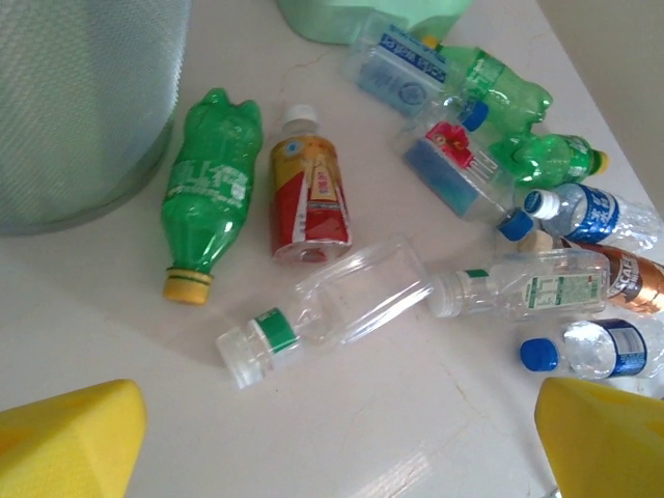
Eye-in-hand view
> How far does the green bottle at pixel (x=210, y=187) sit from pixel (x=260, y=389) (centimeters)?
About 15.3 cm.
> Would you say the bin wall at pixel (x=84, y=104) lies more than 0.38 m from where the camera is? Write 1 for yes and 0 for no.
0
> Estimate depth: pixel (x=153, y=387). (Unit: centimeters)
Maybe 27.9 cm.
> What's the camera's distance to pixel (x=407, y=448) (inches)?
13.0 in or so.
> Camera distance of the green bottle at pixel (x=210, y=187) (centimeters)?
Somewhere near 27.7 cm.
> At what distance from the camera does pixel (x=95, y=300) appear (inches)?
The depth is 11.2 in.
